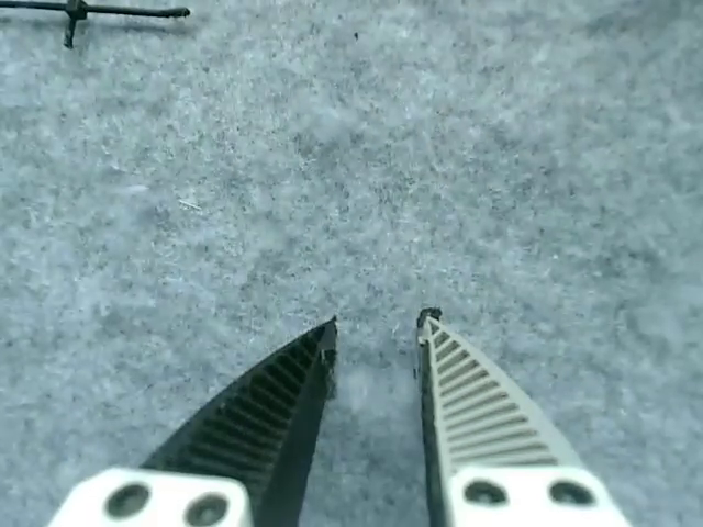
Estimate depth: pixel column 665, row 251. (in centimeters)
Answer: Maybe 12.4 cm.
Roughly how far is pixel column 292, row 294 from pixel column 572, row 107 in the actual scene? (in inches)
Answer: Looks like 3.5 in.
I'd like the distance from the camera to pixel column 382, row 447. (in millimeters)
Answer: Close to 132 mm.
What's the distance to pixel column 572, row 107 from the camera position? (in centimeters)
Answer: 12.8 cm or so.
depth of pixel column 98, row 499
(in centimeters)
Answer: Roughly 7.3 cm.
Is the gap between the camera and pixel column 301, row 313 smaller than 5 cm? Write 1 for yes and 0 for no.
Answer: 0
